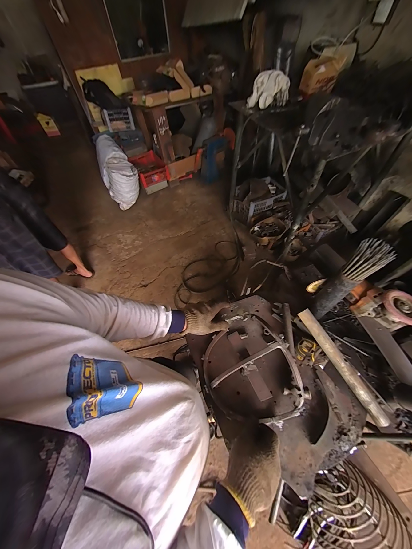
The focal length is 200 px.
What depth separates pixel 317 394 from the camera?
46.9 centimetres

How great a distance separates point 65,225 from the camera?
6.227 feet

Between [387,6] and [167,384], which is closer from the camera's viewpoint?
[167,384]

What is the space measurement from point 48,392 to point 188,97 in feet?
7.277

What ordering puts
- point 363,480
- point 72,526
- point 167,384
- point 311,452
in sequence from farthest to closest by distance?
point 363,480 > point 311,452 > point 167,384 > point 72,526

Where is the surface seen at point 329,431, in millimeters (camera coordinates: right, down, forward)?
(266, 339, 423)

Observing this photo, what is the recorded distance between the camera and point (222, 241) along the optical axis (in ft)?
5.822

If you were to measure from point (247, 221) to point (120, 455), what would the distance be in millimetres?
1796

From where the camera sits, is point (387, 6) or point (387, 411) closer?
point (387, 411)

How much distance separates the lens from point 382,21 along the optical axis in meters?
1.077

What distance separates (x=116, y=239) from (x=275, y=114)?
1.519 m

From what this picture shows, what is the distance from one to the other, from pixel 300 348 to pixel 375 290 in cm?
22.7

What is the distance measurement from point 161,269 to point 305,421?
1386 mm

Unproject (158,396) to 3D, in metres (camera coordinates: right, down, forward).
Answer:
(-0.073, 0.186, 0.299)

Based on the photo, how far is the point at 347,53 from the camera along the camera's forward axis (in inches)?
46.35

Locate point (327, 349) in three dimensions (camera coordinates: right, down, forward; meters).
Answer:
(0.304, 0.187, 0.490)

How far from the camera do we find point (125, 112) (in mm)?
1797

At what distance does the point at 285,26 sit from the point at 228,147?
83.8 centimetres

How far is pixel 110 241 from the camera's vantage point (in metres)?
1.784

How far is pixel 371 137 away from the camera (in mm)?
948

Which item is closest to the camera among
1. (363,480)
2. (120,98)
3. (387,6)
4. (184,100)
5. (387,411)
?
(387,411)

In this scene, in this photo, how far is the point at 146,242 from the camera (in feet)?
5.832

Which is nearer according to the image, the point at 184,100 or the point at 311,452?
the point at 311,452
